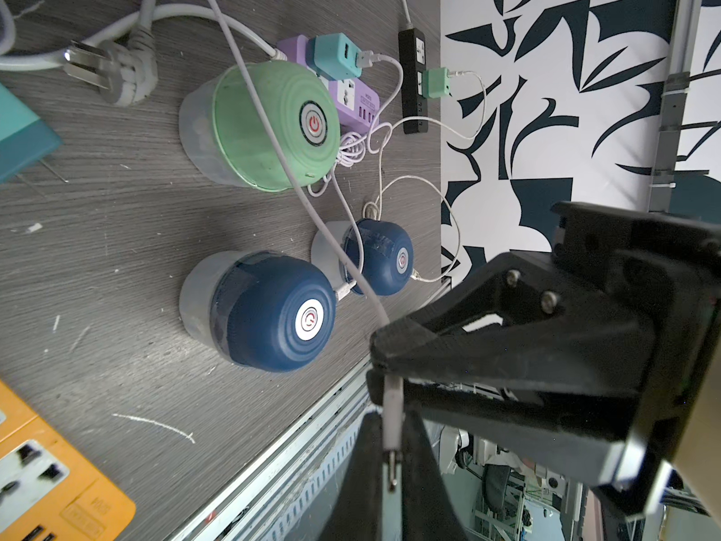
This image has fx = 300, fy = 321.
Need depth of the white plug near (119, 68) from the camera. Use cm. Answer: 18.7 cm.
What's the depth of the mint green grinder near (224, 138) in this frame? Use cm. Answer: The depth is 21.4 cm.
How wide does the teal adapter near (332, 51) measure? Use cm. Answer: 5.2 cm
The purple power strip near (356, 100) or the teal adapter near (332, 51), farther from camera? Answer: The purple power strip is farther.
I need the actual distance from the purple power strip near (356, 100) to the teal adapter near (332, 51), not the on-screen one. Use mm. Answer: About 100 mm apart.
